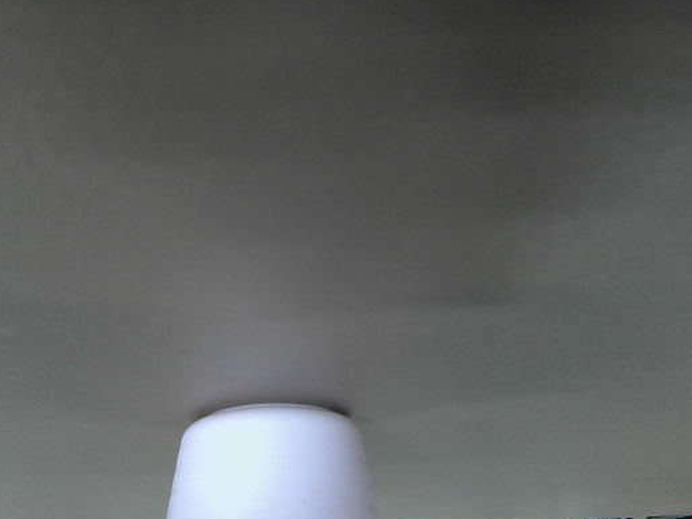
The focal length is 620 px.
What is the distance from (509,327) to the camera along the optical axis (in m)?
0.137

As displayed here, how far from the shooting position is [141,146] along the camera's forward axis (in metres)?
0.074

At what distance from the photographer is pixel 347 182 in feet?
0.274

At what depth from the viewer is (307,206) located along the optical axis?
0.088m

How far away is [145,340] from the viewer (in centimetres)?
13.2

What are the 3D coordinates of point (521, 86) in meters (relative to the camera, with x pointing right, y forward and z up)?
(0.019, 0.069, 0.019)

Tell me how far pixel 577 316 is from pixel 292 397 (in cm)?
8.5

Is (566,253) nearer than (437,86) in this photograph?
No

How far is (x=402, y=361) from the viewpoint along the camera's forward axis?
0.156m

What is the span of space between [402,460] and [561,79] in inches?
9.85

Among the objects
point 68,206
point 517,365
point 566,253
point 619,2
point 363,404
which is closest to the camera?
point 619,2

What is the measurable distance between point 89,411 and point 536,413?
5.72 inches

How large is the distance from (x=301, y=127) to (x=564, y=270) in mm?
62

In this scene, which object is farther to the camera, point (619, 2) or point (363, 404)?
point (363, 404)

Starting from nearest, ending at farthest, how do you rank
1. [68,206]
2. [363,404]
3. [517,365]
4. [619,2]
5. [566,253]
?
[619,2] < [68,206] < [566,253] < [517,365] < [363,404]

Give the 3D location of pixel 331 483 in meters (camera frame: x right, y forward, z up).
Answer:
(-0.004, 0.174, -0.063)

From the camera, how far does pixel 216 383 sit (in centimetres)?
16.4

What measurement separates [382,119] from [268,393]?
4.74 inches

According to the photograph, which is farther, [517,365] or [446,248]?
[517,365]

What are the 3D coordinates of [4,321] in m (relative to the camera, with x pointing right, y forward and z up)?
(-0.066, 0.119, -0.012)

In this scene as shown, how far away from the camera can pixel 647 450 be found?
0.978 feet

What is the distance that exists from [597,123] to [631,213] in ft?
0.083

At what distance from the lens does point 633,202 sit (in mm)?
93
